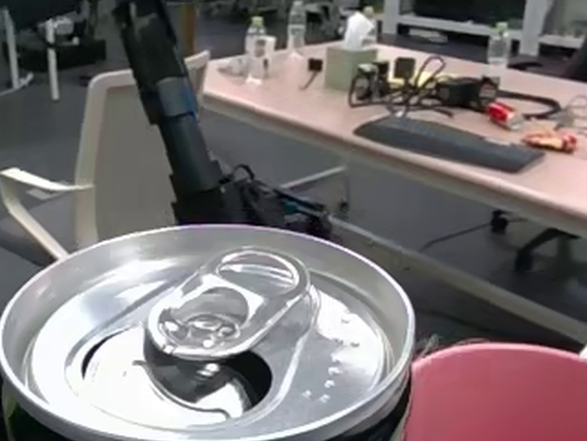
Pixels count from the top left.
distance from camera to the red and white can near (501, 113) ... 191.6 cm
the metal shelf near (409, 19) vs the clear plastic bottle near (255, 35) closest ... the clear plastic bottle
